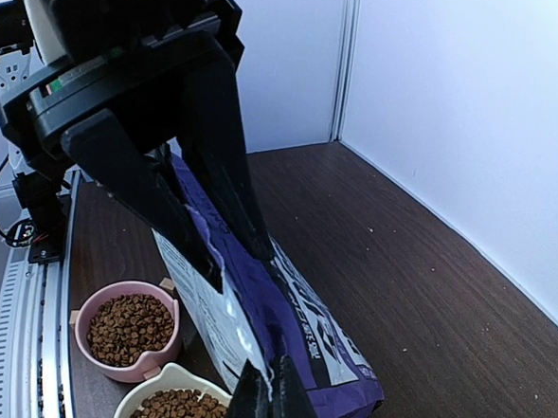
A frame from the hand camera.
How far across, left or right, is the white bowl at [172, 377] from the jaws in metres? Leave out the unit. Use signs: + is right.
Answer:
-0.095
How far up or down in the gripper frame must the TCP shift to be aligned with the white bowl at [172, 377] in metres? Leave out the unit. Positive means down.
Answer:
0.193
What's the approach-axis offset to the white bowl at [172, 377] from the fingertips in metres? Leave out the unit.
Answer:
0.120
